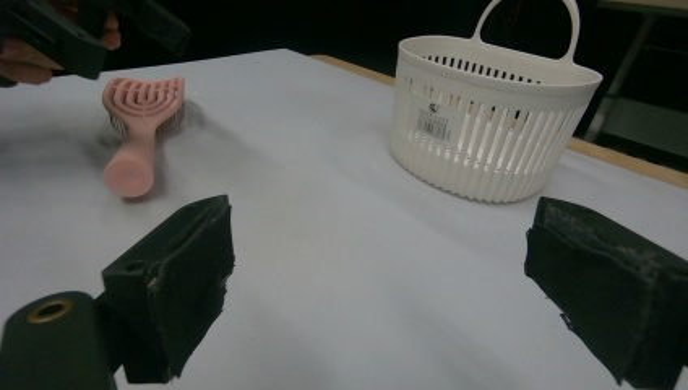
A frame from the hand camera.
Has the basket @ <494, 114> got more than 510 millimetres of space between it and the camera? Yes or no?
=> No.
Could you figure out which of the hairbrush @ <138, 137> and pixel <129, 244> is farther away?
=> The hairbrush @ <138, 137>.
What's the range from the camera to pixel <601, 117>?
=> Approx. 1467 millimetres.
